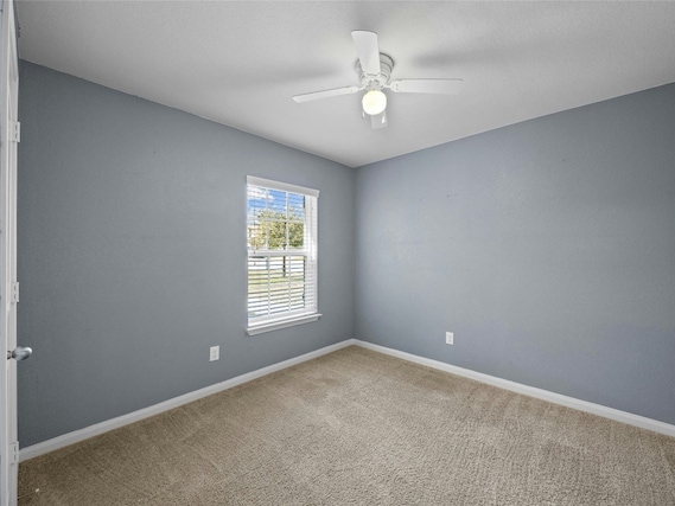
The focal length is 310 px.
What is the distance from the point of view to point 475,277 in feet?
9.95

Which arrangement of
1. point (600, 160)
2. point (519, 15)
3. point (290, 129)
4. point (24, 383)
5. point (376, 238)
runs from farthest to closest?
1. point (376, 238)
2. point (290, 129)
3. point (600, 160)
4. point (24, 383)
5. point (519, 15)

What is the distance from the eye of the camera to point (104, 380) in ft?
7.45

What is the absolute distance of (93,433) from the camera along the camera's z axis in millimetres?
2198

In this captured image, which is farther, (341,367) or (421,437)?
(341,367)

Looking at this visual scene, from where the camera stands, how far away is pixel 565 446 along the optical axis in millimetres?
1975

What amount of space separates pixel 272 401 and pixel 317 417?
47cm

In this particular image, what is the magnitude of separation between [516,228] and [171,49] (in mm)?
2907

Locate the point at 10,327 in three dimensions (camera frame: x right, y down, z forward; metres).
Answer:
(-1.57, 0.36, 1.57)

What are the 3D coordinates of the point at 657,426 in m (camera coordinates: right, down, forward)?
(2.24, 1.21, 2.07)

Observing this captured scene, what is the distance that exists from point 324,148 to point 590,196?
8.22 ft

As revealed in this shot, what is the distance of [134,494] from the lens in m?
1.69

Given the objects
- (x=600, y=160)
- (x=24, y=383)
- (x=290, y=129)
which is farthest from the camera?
(x=290, y=129)

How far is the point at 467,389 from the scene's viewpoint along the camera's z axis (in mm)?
2811

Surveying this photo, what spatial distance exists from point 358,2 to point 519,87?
1367 mm

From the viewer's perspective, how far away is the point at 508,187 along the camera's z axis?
2.81 meters

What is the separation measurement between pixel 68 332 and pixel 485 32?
10.2 ft

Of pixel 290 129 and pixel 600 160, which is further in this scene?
pixel 290 129

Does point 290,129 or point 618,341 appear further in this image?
point 290,129

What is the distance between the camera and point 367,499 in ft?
5.29

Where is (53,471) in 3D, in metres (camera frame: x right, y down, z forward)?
(-1.63, 1.26, 1.88)

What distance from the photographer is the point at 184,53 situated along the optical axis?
189cm

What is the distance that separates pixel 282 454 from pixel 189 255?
1.69 metres
